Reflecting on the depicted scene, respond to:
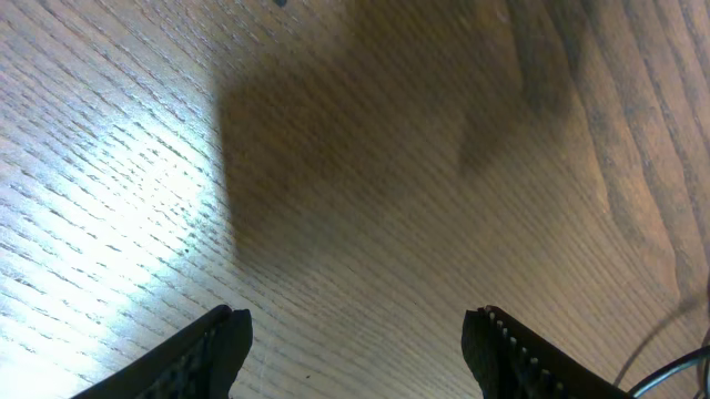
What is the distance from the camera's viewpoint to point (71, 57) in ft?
0.309

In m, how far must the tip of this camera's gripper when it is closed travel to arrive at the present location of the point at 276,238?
0.046

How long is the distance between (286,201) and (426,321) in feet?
0.269

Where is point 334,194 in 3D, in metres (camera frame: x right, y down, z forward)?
(-0.008, -0.002, 0.125)

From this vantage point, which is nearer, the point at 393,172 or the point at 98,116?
the point at 98,116

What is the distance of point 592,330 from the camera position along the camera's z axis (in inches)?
7.24

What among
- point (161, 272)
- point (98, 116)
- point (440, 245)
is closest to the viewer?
point (98, 116)

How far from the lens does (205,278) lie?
0.410 feet

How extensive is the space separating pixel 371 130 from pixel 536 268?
10.0cm

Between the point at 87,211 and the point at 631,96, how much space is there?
196mm

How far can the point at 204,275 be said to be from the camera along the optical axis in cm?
12.4

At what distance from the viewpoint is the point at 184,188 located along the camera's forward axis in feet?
0.370

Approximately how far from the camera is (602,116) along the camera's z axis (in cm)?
13.9

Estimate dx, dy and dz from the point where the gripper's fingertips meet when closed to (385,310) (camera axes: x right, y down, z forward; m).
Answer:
(0.013, 0.012, 0.053)

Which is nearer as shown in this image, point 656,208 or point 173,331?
point 173,331

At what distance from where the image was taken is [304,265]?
132mm

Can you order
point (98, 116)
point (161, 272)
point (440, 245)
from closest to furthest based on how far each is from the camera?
1. point (98, 116)
2. point (161, 272)
3. point (440, 245)

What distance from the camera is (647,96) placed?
0.461 ft

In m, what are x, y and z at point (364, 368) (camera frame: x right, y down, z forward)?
(0.003, 0.074, 0.157)

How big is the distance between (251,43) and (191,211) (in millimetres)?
55

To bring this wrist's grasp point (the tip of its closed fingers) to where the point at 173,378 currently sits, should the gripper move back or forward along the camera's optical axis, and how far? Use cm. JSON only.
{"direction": "back", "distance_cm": 3.0}

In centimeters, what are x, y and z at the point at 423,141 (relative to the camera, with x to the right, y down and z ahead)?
(2.3, -2.1, 12.6)

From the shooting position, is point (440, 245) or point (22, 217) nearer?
point (22, 217)

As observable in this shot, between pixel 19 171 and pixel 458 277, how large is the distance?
0.499 ft

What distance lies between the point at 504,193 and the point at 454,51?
58 mm

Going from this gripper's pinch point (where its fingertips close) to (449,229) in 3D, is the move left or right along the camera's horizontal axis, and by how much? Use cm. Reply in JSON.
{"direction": "right", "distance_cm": 3.7}

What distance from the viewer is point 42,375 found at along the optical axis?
0.407ft
